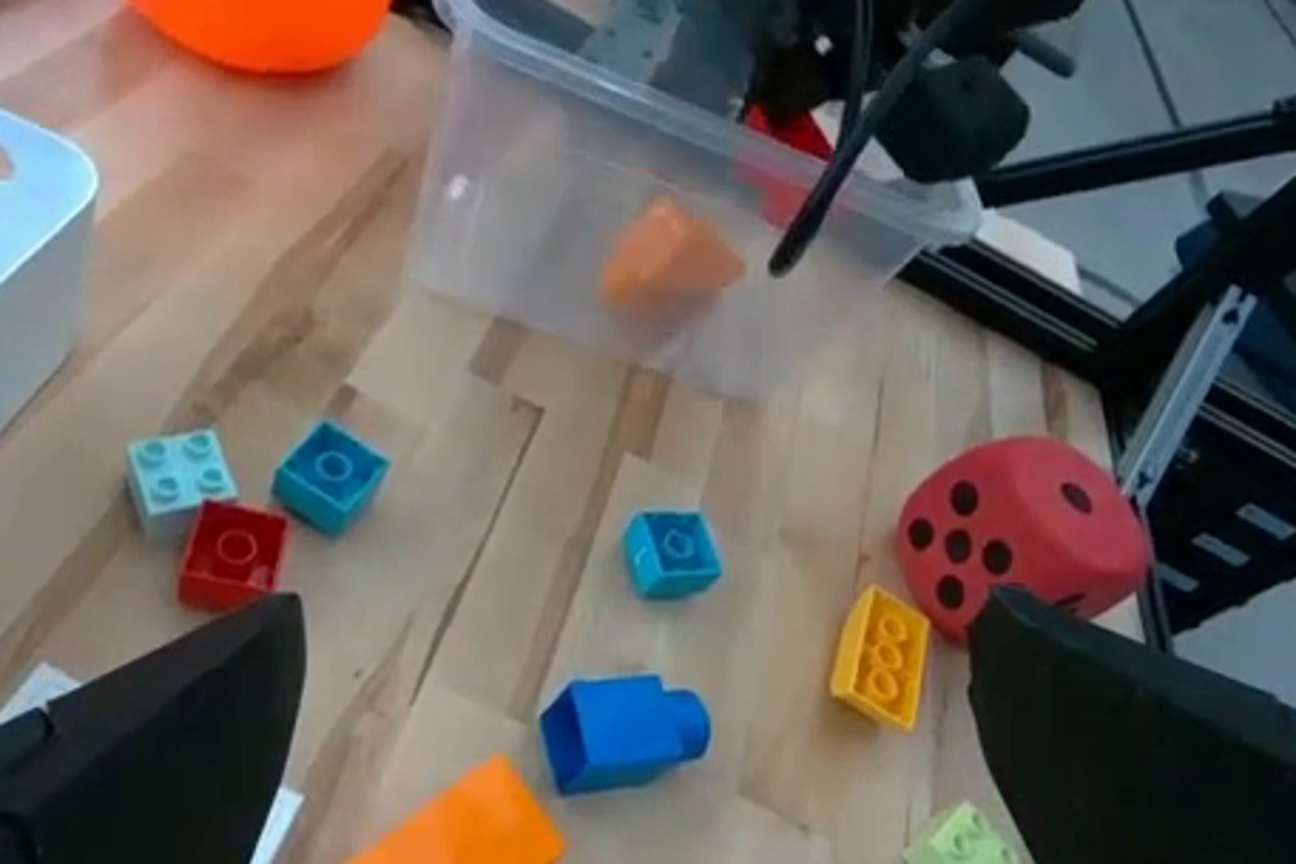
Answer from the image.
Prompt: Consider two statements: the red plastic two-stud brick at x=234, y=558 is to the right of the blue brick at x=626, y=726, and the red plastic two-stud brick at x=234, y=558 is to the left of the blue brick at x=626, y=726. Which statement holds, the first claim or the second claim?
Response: the second claim

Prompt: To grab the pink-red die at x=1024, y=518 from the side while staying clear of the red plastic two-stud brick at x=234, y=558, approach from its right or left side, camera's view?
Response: right

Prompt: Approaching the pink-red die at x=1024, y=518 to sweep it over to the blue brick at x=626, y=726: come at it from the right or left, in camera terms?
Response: right

